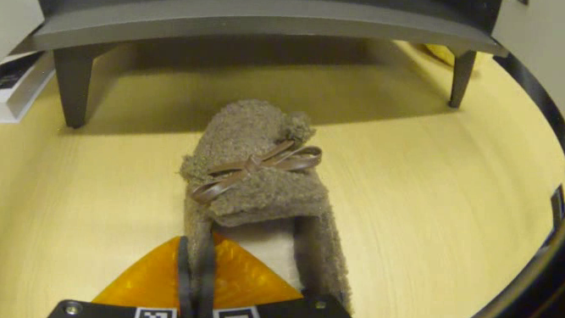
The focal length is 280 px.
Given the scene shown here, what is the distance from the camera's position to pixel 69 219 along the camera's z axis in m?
0.170

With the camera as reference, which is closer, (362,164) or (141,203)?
(141,203)

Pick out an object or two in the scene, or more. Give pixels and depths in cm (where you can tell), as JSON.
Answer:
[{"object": "shoe cabinet", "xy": [254, 2]}, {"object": "pale wooden floor", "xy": [25, 222], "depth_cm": 15.2}, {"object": "fuzzy brown shoe", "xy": [258, 181]}]

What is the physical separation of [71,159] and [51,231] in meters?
0.085

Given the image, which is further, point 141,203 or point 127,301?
point 141,203

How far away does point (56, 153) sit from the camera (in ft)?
0.653

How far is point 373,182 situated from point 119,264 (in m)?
0.232

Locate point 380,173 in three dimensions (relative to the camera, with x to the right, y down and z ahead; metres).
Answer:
(0.102, 0.020, 0.267)

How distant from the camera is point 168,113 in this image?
0.256 m

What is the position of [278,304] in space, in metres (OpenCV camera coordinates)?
(0.004, 0.061, 0.088)

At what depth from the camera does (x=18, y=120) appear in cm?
20.2

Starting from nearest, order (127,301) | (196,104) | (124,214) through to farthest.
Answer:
1. (127,301)
2. (124,214)
3. (196,104)

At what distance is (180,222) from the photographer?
0.642 feet

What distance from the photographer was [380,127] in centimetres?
30.5

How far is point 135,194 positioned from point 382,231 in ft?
0.717

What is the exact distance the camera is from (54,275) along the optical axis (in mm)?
139

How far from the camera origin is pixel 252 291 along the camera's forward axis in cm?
9.9
